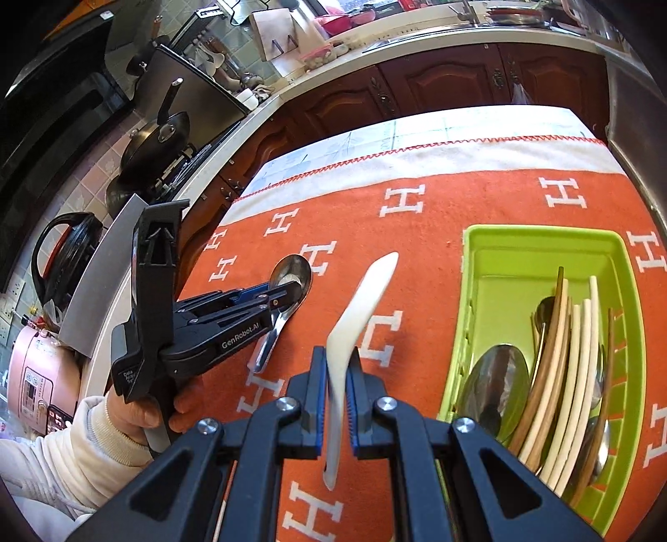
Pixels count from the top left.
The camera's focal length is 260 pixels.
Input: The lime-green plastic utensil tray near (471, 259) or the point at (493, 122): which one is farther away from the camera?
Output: The point at (493, 122).
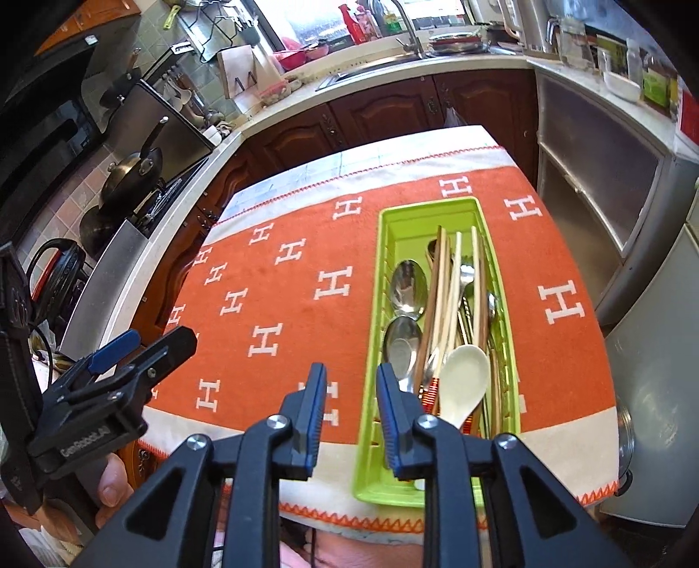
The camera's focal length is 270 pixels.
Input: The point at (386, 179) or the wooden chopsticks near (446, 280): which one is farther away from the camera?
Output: The point at (386, 179).
